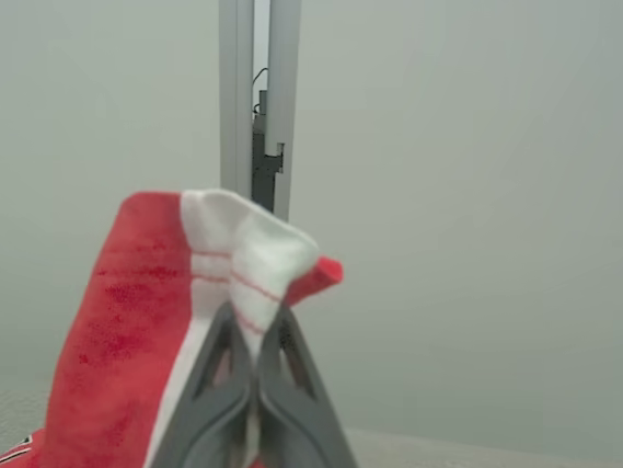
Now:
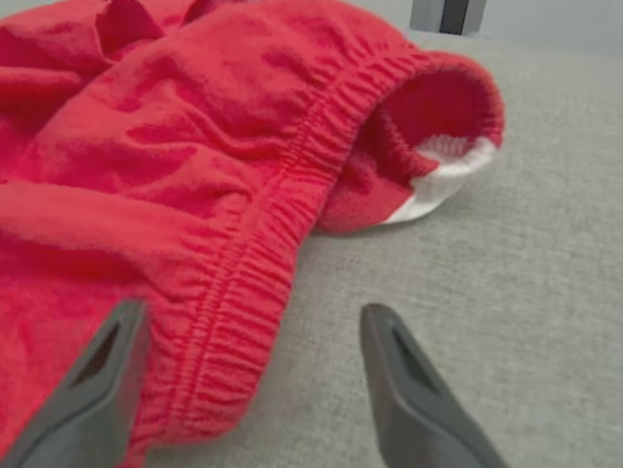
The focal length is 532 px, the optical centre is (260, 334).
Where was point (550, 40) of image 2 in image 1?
[339, 343]
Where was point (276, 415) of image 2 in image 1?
out of view
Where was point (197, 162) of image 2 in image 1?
out of view
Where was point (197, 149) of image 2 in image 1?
out of view
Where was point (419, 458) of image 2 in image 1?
on the gripper
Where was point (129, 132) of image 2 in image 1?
out of view
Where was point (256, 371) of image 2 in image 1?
out of view
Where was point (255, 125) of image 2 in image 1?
out of view
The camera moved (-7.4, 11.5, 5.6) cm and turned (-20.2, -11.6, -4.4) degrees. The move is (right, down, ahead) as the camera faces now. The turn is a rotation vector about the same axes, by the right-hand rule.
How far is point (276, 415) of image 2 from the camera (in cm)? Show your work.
Same point in image 1: out of view, so can't triangulate
Depth by eye ≈ 12.8 cm
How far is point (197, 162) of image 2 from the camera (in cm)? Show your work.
Same point in image 1: out of view, so can't triangulate
Depth by eye ≈ 14.4 cm
